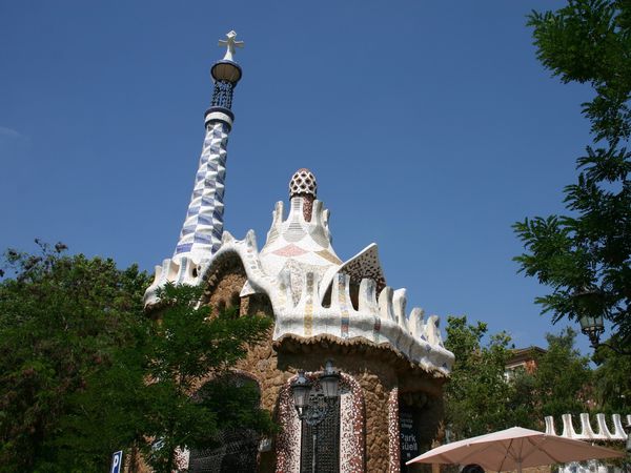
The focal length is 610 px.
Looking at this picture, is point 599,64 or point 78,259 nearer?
point 599,64

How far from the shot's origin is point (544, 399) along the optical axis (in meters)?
25.1

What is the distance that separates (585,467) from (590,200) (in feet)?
37.3

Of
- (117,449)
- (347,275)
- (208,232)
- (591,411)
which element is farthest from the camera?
(591,411)

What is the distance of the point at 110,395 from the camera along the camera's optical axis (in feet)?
28.5

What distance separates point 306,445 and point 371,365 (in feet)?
5.50

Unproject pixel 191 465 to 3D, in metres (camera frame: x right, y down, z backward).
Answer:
(-2.16, 4.00, -10.66)

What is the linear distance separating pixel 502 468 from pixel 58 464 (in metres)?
7.04

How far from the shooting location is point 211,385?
9188mm

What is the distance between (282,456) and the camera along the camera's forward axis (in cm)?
947

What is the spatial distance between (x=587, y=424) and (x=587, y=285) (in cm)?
1178

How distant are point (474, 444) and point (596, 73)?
422cm

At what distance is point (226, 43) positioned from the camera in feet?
63.9

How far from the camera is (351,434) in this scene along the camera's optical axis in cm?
952

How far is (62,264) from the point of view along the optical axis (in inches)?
605

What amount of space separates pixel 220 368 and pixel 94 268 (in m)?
11.2

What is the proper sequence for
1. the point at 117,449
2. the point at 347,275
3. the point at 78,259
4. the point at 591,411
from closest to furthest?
the point at 117,449, the point at 347,275, the point at 78,259, the point at 591,411

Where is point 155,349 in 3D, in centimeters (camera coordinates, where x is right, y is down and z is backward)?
(-226, 159, -858)

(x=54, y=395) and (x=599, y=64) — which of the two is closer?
(x=599, y=64)

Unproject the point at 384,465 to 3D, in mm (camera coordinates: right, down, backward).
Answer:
(1102, 3658, -9742)

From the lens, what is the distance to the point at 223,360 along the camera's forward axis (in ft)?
28.5

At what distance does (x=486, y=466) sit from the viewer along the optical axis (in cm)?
772

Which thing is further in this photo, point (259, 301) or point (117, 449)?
point (259, 301)
